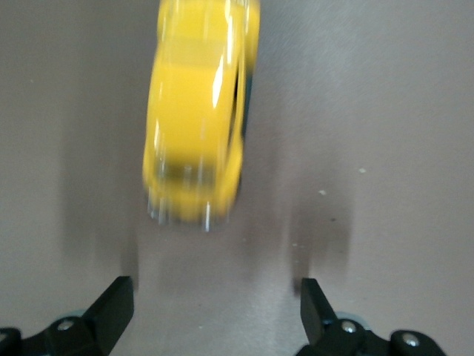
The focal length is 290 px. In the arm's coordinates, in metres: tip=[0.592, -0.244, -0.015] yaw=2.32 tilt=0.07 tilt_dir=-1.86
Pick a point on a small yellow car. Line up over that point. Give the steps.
Small yellow car: pixel (208, 37)
Where the gripper would land: (219, 283)
Error right in the image ≈ 0.003 m
Error up in the image ≈ 0.116 m
Image right, in the arm's axes = (cos(yaw), sin(yaw)) = (cos(2.32), sin(2.32)) = (-0.681, 0.732)
Image up, in the arm's axes = (-sin(yaw), cos(yaw)) = (-0.732, -0.681)
Move = error right × image right + error up × image up = 0.003 × (-0.681, 0.732) + 0.116 × (-0.732, -0.681) = (-0.087, -0.077) m
New position = tip + move = (0.592, -0.244) + (-0.087, -0.077) = (0.505, -0.321) m
Distance to move = √((-0.087)² + (-0.077)²) = 0.116 m
Lined up already (within 0.02 m)? 0.116 ≥ 0.02, so no
